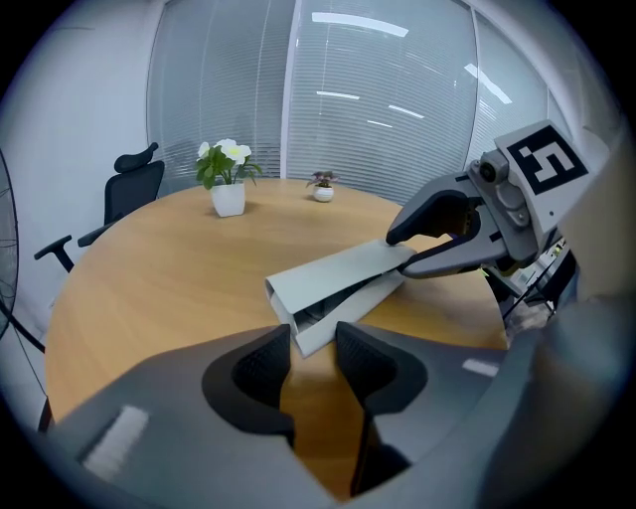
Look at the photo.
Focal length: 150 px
The distance between the lens and the point at (446, 190) is 11.3 cm.
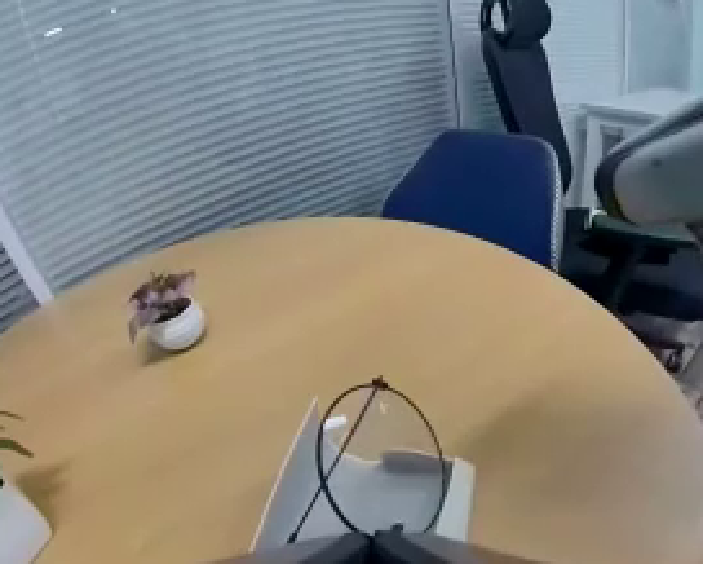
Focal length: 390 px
The distance between the lens and the point at (213, 192) is 80.6 cm.
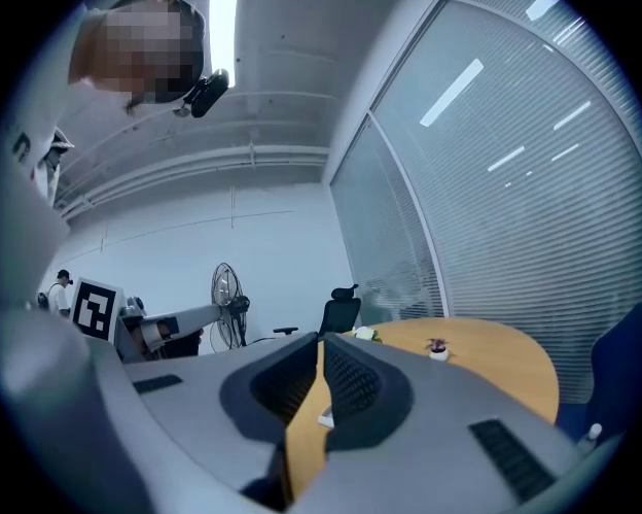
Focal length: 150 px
The distance between the lens and the point at (414, 136) is 72.8 cm.
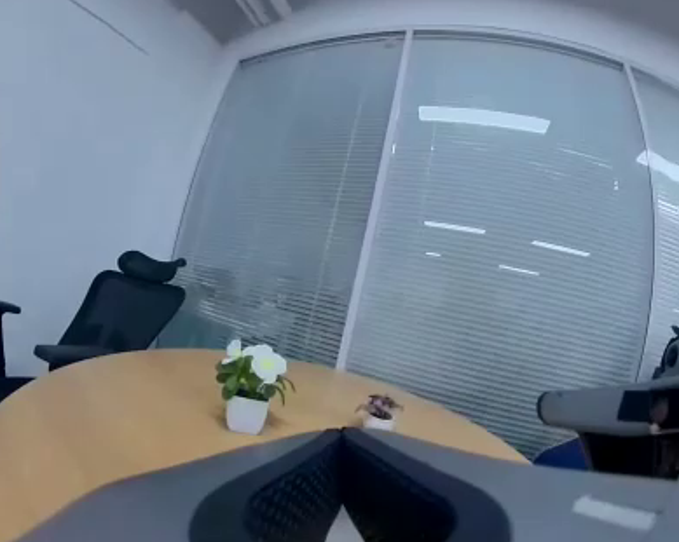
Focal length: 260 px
The distance between the lens and the point at (154, 399) is 38.2 cm.
